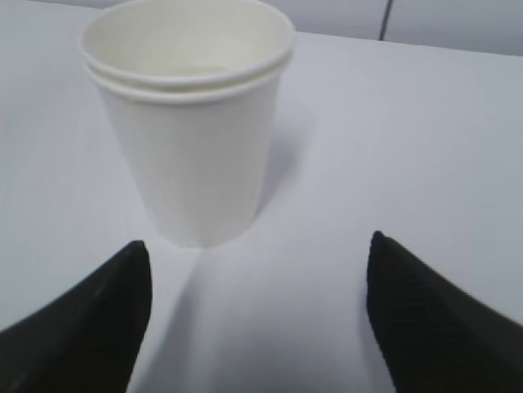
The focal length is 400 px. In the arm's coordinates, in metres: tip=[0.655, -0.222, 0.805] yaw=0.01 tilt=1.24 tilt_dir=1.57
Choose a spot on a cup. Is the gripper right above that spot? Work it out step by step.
Cup: pixel (192, 131)
Going straight down, the gripper lands at: (256, 339)
Error right in the picture ≈ -0.022 m
Error up in the picture ≈ 0.037 m
Picture right, in the arm's axes = (cos(yaw), sin(yaw)) = (cos(0.01), sin(0.01)) = (1.000, 0.010)
Picture up, in the arm's axes = (-sin(yaw), cos(yaw)) = (-0.010, 1.000)
Move = error right · picture right + error up · picture up = -0.022 · (1.000, 0.010) + 0.037 · (-0.010, 1.000) = (-0.022, 0.037) m
New position = tip + move = (0.655, -0.222) + (-0.022, 0.037) = (0.633, -0.185) m
Distance to move = √((-0.022)² + 0.037²) = 0.043 m
Lined up (within 0.02 m)? 0.043 ≥ 0.02, so no
